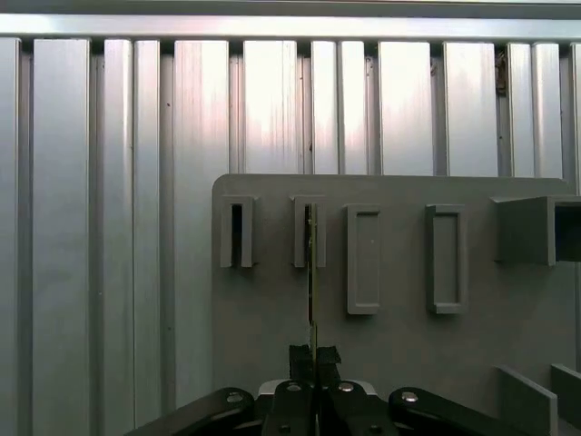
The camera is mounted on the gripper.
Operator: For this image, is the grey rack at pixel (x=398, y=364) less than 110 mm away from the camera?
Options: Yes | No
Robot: No
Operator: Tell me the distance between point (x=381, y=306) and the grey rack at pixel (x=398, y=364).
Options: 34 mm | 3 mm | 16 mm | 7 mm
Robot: 34 mm
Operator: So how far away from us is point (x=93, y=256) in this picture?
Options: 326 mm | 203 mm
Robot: 203 mm
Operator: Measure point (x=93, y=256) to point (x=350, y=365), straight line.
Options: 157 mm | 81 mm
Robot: 157 mm
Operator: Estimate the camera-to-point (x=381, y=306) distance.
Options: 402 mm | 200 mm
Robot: 200 mm
